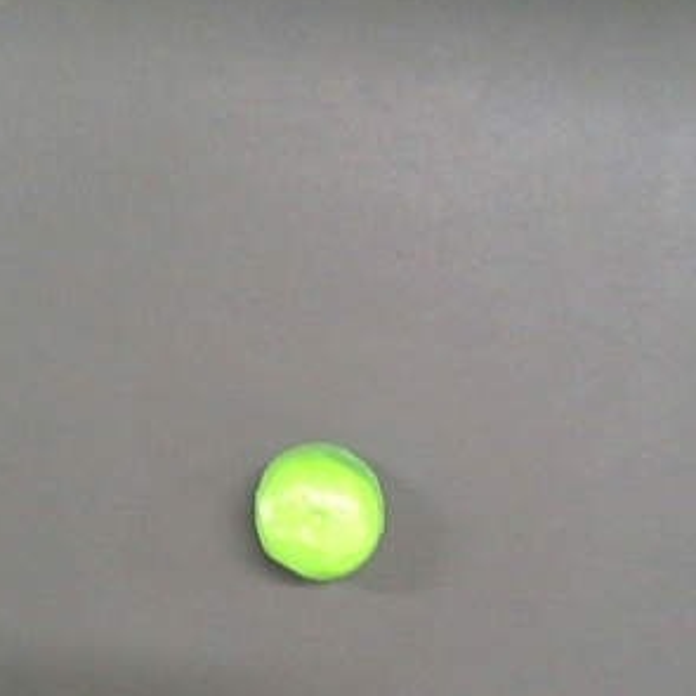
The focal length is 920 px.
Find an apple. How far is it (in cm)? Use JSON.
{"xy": [322, 510], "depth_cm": 49.1}
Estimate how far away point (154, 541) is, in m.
0.566
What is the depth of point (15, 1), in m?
0.530
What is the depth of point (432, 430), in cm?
55.6
